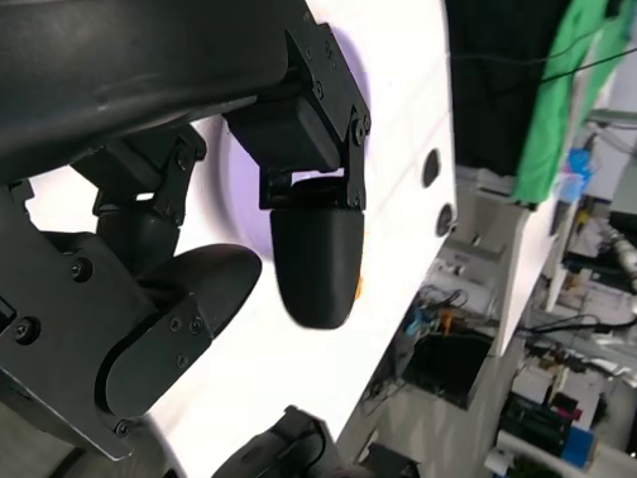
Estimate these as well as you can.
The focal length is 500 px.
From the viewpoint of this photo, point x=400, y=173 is 65.5 cm away.
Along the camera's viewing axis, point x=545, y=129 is 98.8 cm out.
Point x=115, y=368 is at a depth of 8.4 cm.
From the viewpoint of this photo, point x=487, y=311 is 275.1 cm away.
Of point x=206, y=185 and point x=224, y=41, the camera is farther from point x=206, y=185.
